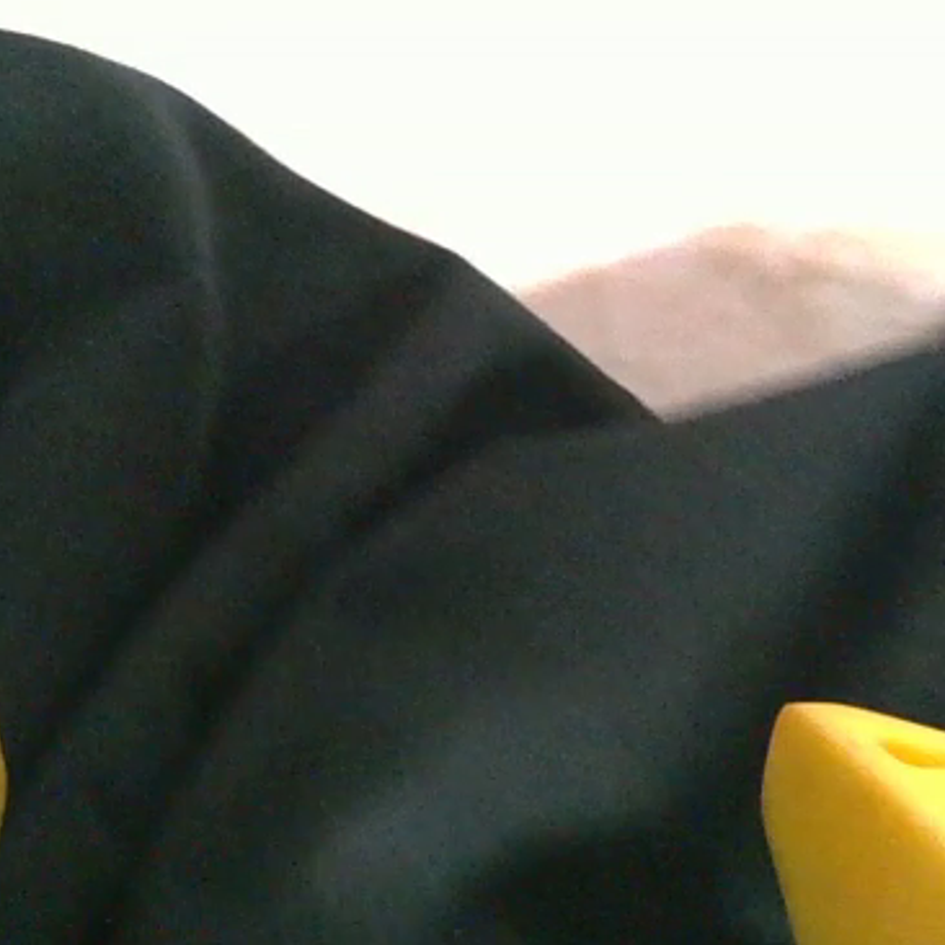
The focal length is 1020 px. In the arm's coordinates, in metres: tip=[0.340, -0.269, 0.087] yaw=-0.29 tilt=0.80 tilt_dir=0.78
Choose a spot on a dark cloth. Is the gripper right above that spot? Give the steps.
Dark cloth: pixel (383, 649)
Going straight down, the gripper lands at: (294, 726)
Error right in the image ≈ 0.011 m
Error up in the image ≈ 0.008 m
Image right, in the arm's axes = (cos(yaw), sin(yaw)) = (cos(-0.29), sin(-0.29)) = (0.958, -0.286)
Image up, in the arm's axes = (-sin(yaw), cos(yaw)) = (0.286, 0.958)
Move = error right × image right + error up × image up = 0.011 × (0.958, -0.286) + 0.008 × (0.286, 0.958) = (0.013, 0.005) m
Goal = tip + move = (0.340, -0.269) + (0.013, 0.005) = (0.353, -0.264) m
Distance to move = √(0.013² + 0.005²) = 0.014 m
Lined up (within 0.02 m)? 0.014 < 0.02, so yes
